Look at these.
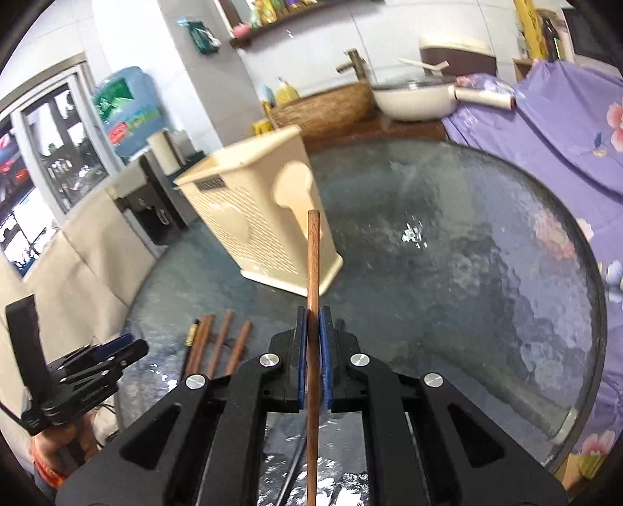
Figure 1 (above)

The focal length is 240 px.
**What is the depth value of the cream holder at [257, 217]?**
18.9cm.

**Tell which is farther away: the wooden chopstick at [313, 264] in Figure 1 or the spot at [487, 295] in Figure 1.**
The spot at [487, 295] in Figure 1.

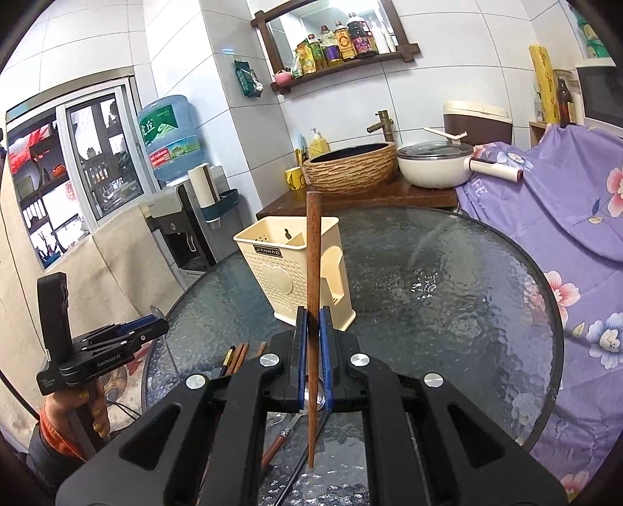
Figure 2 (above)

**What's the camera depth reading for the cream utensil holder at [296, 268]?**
26.9cm.

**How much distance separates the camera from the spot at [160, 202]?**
89.8cm.

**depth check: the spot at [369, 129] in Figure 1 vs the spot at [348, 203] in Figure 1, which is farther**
The spot at [369, 129] in Figure 1.

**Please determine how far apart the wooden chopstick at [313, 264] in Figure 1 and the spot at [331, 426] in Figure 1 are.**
12.9cm.

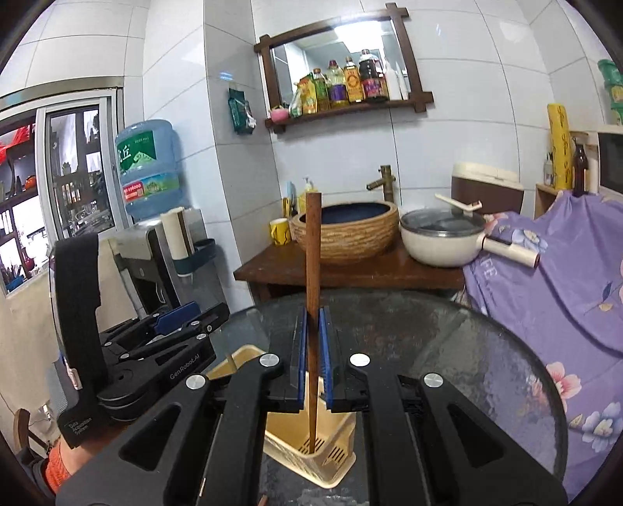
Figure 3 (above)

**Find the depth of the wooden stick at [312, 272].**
11.2cm.

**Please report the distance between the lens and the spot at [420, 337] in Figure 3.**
40.7cm.

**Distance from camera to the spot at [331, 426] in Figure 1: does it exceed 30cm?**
No.

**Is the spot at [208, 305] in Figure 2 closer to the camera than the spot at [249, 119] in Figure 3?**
Yes.

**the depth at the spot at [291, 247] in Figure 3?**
102.3cm.

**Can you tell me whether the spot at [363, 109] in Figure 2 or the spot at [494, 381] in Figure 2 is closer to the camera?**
The spot at [494, 381] in Figure 2.

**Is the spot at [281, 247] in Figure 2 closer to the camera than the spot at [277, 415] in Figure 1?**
No.

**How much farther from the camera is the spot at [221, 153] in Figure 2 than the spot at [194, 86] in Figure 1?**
29.9cm.

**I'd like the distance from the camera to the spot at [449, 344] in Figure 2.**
24.8cm.

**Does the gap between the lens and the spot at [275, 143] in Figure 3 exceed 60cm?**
Yes.

